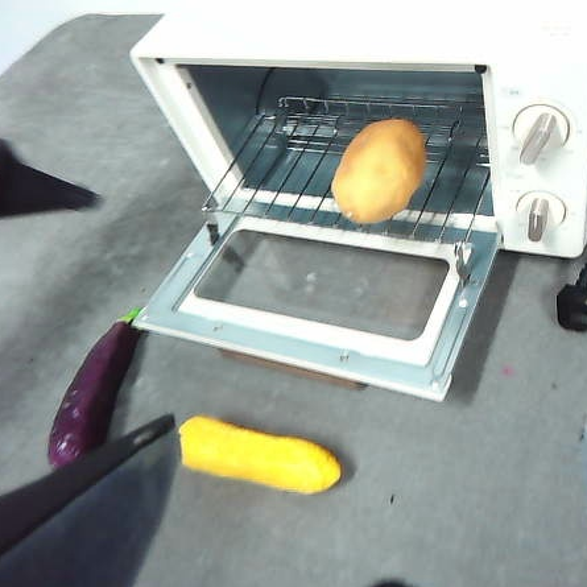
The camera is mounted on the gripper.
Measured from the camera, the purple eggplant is 48 cm away.
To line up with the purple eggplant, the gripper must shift left.
